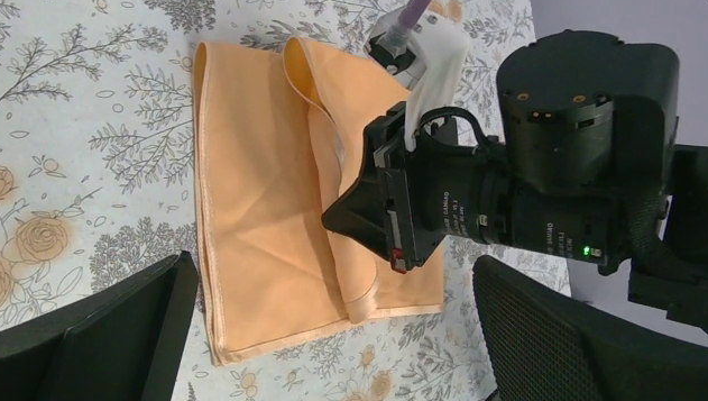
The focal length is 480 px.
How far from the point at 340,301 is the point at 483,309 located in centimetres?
31.1

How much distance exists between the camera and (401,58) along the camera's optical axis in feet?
0.852

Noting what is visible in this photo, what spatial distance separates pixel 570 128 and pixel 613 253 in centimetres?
8.9

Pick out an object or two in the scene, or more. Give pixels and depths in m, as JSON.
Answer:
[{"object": "napkin", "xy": [264, 194], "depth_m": 0.386}]

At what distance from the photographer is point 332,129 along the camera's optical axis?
41.2 cm

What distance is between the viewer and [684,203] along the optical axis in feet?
0.755

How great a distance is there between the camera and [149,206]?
32.3 centimetres

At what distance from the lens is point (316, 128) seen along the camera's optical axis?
16.24 inches

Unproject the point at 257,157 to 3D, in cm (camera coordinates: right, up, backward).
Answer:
(-7.7, 3.4, -38.2)

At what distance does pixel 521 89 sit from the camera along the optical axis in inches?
8.19

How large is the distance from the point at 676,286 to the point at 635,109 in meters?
0.085

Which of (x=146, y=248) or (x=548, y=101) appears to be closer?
(x=548, y=101)

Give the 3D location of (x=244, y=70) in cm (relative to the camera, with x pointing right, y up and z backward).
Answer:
(-8.6, 10.2, -37.5)

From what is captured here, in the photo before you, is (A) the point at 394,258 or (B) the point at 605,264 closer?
(B) the point at 605,264

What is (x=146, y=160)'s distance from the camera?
0.321 m

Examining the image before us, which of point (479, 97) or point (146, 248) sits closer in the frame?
point (146, 248)

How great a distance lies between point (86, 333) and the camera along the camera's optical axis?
85mm

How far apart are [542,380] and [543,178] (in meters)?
0.147
